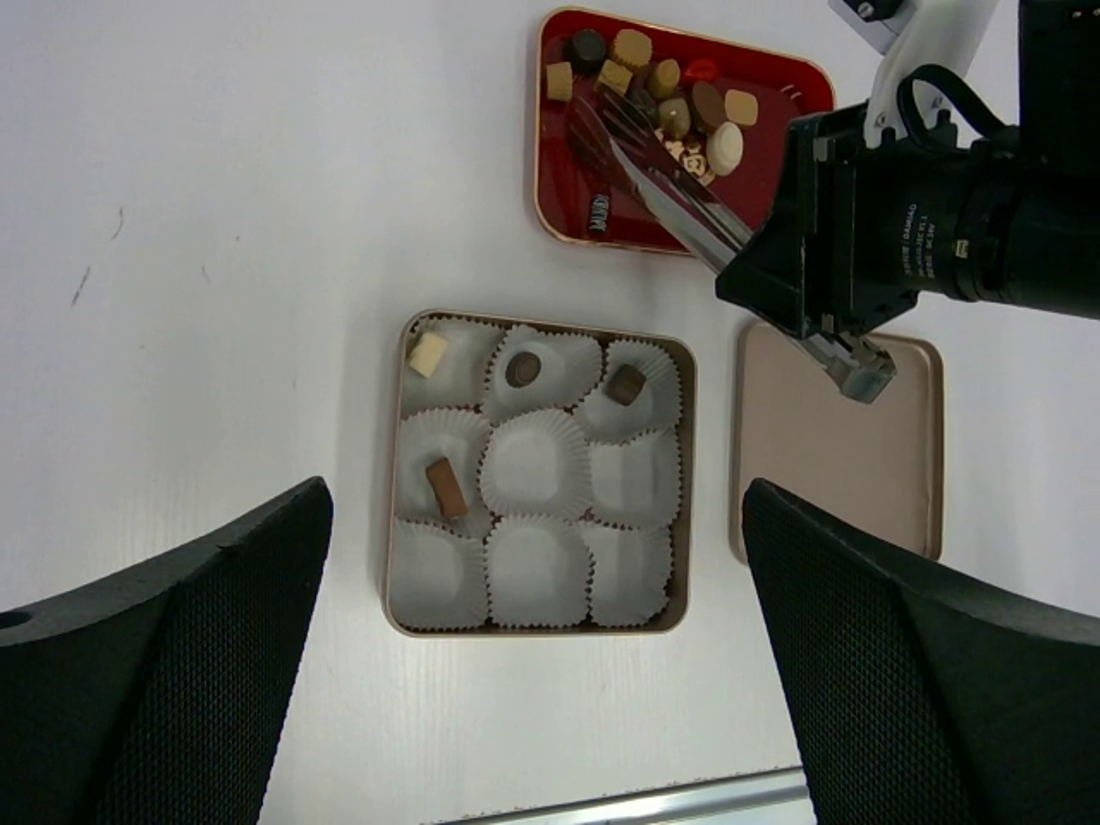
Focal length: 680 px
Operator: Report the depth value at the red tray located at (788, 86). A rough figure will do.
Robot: 52 centimetres
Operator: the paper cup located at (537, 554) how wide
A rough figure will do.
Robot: 6 centimetres
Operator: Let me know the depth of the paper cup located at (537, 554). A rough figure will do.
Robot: 42 centimetres
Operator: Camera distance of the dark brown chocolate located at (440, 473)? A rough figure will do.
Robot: 41 centimetres
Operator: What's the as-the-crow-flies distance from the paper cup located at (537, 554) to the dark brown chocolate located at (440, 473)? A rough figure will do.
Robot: 8 centimetres
